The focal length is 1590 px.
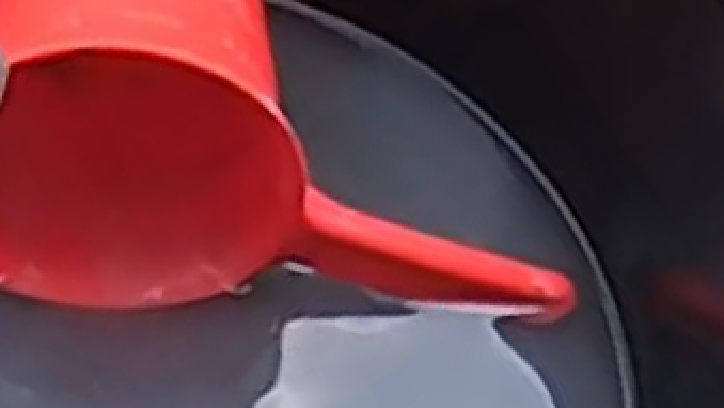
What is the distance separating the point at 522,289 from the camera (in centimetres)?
64.2

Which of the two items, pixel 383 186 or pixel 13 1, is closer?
pixel 13 1

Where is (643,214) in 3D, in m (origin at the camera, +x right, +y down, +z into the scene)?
(0.110, 0.004, 0.636)

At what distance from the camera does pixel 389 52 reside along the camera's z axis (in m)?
0.70

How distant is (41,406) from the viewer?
0.61 meters

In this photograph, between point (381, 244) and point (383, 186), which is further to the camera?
point (383, 186)

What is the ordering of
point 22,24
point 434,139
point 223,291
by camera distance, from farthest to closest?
point 434,139 → point 223,291 → point 22,24

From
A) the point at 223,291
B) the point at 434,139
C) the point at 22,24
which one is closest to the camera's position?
the point at 22,24

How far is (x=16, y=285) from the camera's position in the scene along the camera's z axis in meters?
0.64

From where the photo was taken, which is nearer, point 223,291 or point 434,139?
point 223,291

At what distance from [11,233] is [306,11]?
164 millimetres

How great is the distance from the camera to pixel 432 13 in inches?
27.23

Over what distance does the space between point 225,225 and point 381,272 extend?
0.07 m

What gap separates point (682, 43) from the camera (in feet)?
1.94

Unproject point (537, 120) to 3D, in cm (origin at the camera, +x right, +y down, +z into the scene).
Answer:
(7.4, -3.5, 67.8)

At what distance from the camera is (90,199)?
26.56 inches

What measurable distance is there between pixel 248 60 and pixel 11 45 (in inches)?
3.48

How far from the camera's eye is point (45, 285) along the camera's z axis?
642 millimetres

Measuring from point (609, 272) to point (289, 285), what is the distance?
0.430 feet

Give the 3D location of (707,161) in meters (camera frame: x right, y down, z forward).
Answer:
(0.126, -0.016, 0.593)

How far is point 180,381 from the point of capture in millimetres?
629

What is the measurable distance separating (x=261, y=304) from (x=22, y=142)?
13.7 cm

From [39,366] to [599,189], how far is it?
23.6cm
